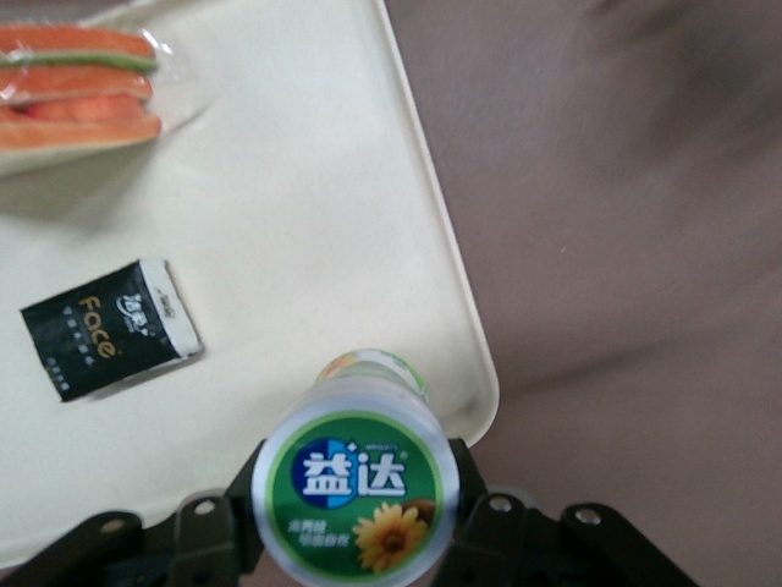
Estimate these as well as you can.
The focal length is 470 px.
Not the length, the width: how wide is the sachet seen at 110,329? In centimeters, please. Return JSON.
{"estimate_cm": 5}
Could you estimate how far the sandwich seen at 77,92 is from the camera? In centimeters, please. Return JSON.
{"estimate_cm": 21}
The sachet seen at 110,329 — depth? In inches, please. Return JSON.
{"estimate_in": 9}
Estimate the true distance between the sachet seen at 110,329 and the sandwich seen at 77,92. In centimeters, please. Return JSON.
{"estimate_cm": 11}
